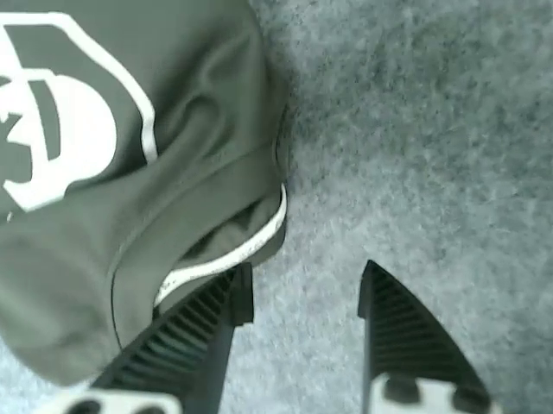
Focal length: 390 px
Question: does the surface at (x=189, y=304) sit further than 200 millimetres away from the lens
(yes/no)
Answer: No.

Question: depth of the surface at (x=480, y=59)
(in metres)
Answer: 0.158 metres.

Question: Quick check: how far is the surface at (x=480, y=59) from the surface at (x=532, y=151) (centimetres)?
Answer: 4.4 centimetres.

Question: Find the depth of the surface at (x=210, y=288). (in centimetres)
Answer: 11.7 centimetres.

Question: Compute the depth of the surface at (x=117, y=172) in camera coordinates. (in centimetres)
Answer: 15.0 centimetres.

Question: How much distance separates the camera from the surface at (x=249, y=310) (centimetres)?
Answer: 12.3 centimetres.

